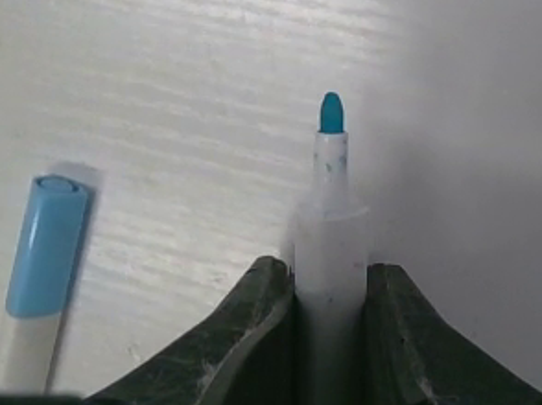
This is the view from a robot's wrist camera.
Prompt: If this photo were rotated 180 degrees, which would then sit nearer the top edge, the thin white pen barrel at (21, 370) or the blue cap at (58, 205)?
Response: The thin white pen barrel

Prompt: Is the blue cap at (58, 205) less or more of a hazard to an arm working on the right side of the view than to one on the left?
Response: Less

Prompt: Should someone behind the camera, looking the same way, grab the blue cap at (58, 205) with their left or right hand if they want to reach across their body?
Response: Right

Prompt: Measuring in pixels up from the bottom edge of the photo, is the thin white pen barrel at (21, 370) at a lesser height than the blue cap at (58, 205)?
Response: Yes

